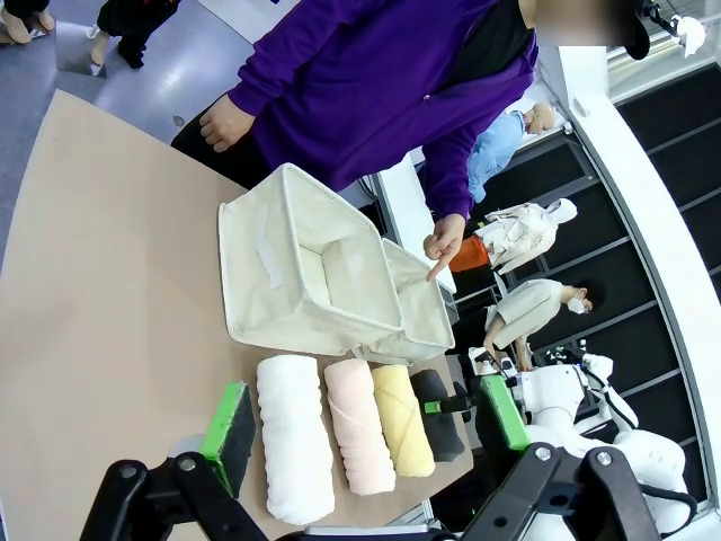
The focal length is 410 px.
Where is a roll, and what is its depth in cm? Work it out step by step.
Pixel: (349, 380)
Edge pixels: (334, 433), (380, 422)
Span in pixels = sqrt((380 - 334)^2 + (433 - 422)^2) = 47 px
True span: about 7.4 cm
Depth = focal length * true span / span in pixels = 410 * 7.4 / 47 = 64.6 cm
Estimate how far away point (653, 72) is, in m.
3.65
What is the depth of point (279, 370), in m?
0.48
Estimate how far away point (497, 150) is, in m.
2.03
